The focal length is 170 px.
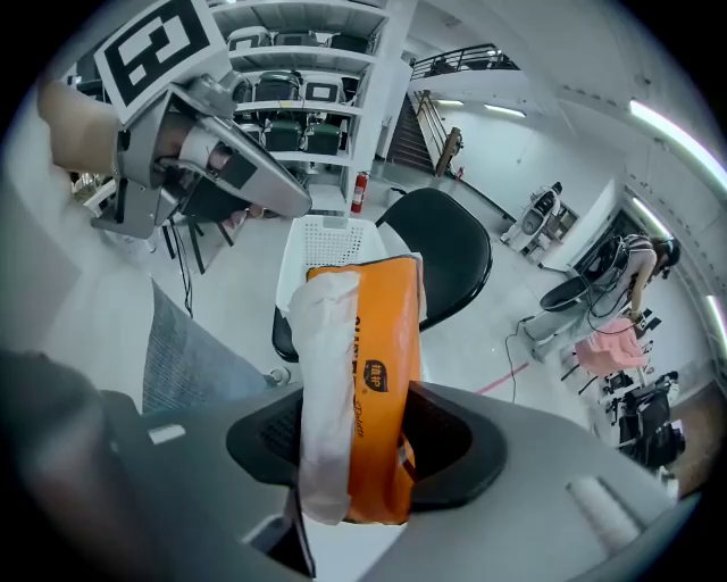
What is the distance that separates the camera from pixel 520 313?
1463 mm

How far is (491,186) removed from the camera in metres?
3.246

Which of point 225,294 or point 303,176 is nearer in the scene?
point 225,294

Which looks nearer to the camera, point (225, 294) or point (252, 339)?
point (252, 339)

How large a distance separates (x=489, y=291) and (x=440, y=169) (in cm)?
355.9

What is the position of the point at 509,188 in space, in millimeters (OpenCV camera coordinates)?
(3308, -2469, 2811)

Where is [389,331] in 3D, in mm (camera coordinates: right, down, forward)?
(12, 17, 81)

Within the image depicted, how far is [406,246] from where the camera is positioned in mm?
499

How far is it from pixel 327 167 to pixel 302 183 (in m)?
0.754

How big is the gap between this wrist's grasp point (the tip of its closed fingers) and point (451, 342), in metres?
1.174

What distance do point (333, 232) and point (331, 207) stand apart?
116.7cm

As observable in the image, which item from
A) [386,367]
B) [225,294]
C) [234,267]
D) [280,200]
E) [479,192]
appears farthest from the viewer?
[479,192]

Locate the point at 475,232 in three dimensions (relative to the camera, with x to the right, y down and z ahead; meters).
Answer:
(0.241, -0.139, 0.320)

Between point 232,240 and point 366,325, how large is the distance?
1598 millimetres

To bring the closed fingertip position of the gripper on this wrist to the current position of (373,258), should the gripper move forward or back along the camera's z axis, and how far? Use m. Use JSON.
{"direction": "forward", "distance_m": 0.422}

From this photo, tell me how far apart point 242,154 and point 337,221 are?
469 mm

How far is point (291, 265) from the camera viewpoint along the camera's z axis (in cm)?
42.3

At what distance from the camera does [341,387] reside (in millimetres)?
69

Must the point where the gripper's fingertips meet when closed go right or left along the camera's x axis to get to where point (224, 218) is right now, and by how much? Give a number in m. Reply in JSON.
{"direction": "left", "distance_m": 0.125}

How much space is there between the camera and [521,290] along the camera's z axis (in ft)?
5.748

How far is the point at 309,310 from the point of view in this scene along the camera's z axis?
8.8 centimetres

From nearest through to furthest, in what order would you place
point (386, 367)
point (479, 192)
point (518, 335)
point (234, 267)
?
1. point (386, 367)
2. point (234, 267)
3. point (518, 335)
4. point (479, 192)

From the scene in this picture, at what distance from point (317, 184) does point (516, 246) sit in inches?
134.56

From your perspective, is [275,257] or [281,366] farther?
[275,257]

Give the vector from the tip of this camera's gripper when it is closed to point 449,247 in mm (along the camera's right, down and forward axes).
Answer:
(204, -167, 258)

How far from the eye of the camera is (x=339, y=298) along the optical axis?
0.091 m

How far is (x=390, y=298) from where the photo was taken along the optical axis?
0.092 m
